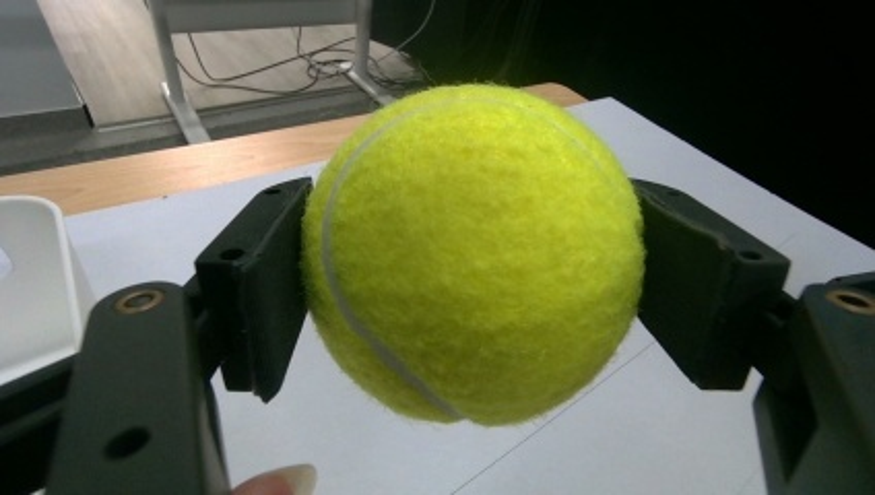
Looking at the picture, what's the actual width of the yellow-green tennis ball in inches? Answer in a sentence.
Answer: Edge to edge, the yellow-green tennis ball spans 2.7 in.
